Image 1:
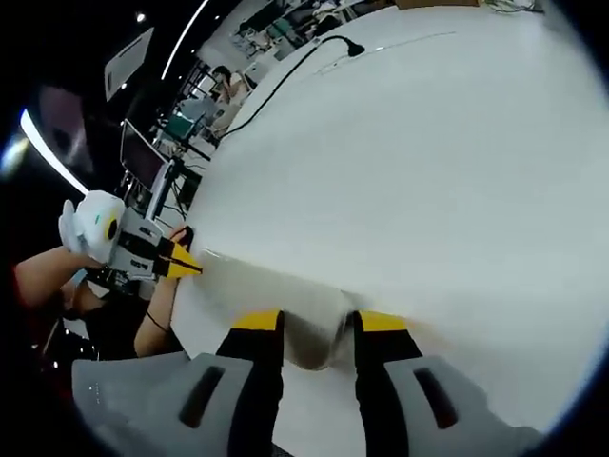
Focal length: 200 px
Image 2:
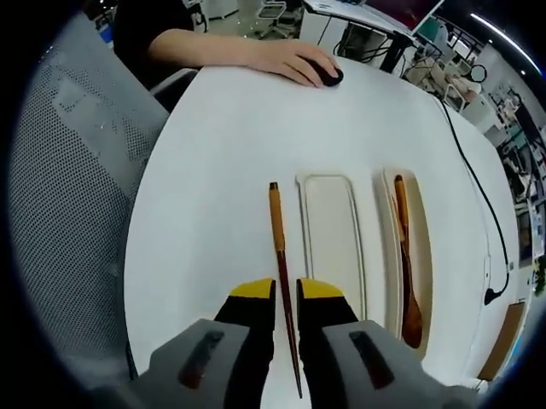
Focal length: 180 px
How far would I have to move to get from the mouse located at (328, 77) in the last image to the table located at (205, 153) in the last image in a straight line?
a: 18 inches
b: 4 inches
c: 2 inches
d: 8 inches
d

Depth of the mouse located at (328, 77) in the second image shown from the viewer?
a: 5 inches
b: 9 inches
b

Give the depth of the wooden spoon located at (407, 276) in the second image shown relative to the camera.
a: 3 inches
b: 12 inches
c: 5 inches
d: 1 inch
c

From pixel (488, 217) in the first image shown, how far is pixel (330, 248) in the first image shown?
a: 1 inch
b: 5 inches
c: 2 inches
b

